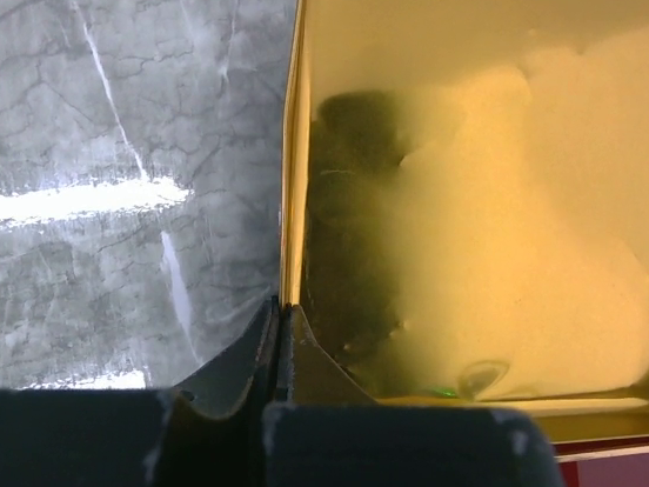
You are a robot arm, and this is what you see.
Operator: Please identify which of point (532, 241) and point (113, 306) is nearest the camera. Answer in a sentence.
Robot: Between point (532, 241) and point (113, 306), the one more in the foreground is point (113, 306).
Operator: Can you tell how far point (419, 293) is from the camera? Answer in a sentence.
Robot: The image puts point (419, 293) at a depth of 16 cm.
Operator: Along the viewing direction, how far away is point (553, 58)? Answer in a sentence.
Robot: Point (553, 58) sits 16 cm from the camera.
